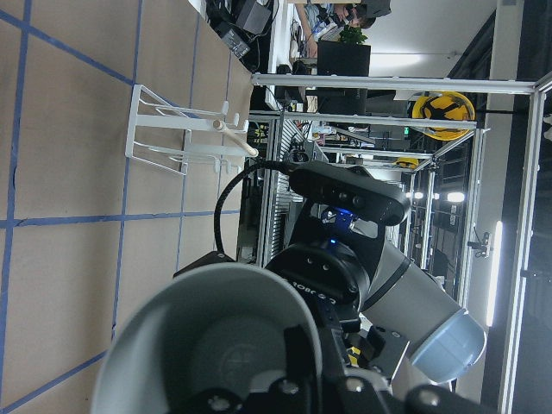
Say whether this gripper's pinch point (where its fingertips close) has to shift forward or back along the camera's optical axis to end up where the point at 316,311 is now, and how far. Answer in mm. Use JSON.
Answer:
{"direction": "forward", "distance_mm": 63}

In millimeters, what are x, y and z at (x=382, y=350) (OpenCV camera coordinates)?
(58, 81, 225)

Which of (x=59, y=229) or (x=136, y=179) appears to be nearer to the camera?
(x=59, y=229)

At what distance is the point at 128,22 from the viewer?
665 millimetres

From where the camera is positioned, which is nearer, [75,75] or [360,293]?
[360,293]

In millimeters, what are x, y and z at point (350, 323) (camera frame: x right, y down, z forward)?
(43, 71, 242)

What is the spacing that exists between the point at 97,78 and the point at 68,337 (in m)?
0.395

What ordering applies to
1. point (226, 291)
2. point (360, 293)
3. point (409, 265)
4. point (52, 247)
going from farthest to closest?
point (52, 247) > point (409, 265) > point (360, 293) > point (226, 291)

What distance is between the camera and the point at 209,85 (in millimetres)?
1022

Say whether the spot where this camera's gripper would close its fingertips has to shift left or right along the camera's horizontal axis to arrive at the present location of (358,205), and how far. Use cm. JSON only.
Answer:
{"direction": "right", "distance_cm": 4.2}

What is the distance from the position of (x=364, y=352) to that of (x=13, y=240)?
45.7cm

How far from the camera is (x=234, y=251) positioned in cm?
125.5

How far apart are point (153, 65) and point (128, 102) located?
11.3 cm

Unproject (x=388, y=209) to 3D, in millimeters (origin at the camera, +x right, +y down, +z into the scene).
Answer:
(72, 2, 263)

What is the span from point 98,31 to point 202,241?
0.608 meters

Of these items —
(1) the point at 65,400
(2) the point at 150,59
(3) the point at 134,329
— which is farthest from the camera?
(2) the point at 150,59

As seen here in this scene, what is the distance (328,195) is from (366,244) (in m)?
0.059

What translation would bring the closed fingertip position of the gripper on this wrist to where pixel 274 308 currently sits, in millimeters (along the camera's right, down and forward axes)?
(-14, -10, 28)

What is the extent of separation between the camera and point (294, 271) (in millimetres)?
270

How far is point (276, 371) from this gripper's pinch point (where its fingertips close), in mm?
54

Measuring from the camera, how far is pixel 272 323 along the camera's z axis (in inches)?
8.24

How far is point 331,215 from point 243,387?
13.9 centimetres

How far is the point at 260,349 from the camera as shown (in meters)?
0.210

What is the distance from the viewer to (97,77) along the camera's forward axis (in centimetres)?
60.7

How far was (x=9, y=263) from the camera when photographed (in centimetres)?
48.4

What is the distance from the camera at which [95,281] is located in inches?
25.67

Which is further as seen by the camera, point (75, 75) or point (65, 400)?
point (65, 400)
